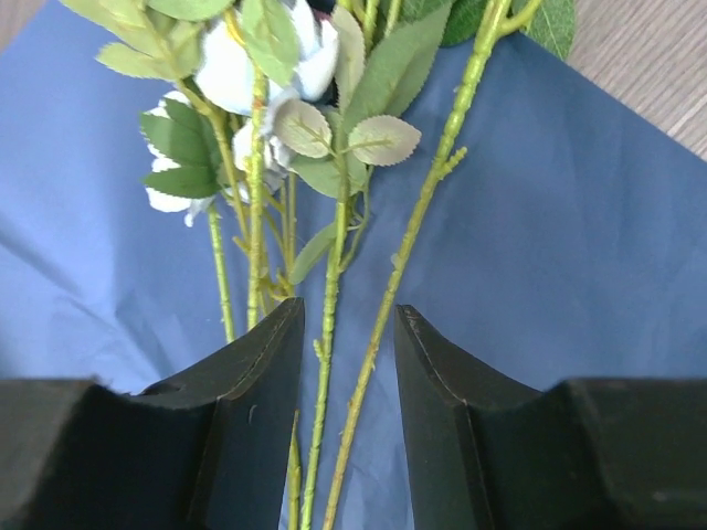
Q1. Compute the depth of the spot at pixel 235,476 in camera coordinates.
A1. 6.9 centimeters

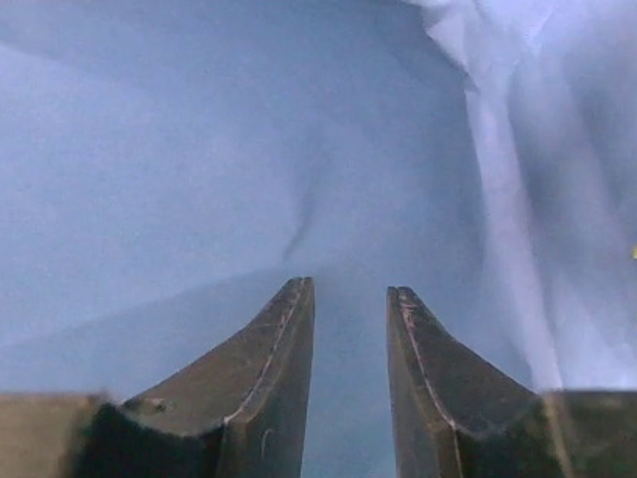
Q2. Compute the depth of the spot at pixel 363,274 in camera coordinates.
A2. 17.5 centimeters

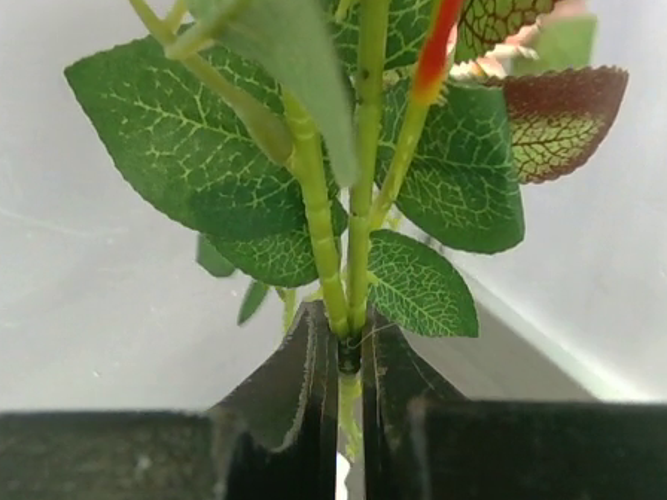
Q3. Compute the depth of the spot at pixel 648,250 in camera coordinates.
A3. 55.6 centimeters

